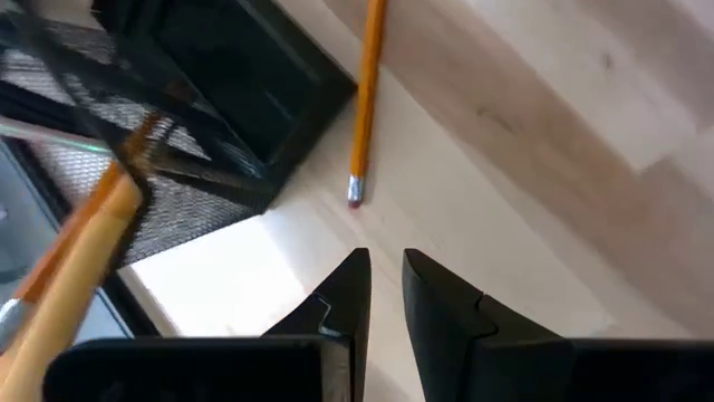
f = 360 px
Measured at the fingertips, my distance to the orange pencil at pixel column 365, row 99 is 10 cm.
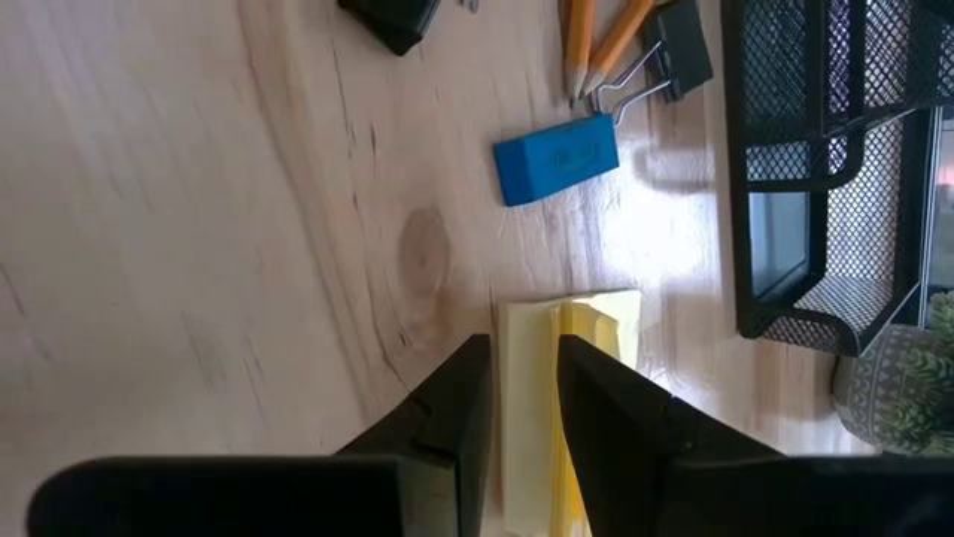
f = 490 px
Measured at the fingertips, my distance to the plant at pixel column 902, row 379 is 34 cm.
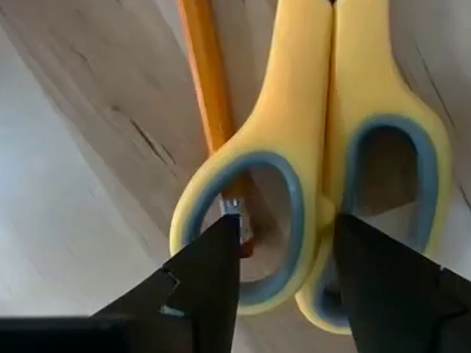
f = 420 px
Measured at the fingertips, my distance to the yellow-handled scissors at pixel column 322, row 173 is 2 cm.
